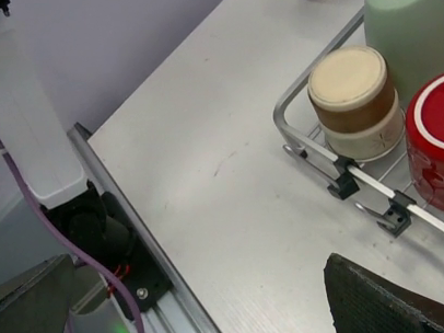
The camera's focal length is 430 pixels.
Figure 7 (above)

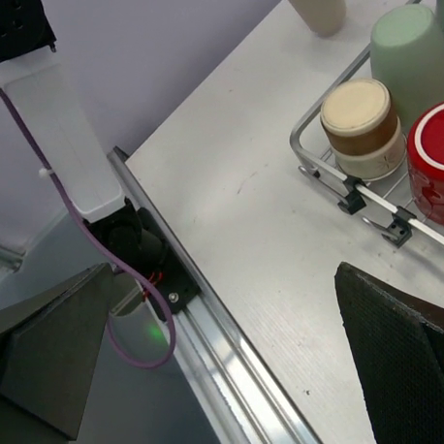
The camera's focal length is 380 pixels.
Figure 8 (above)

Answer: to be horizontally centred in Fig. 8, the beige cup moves left.
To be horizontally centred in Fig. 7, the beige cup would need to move left.
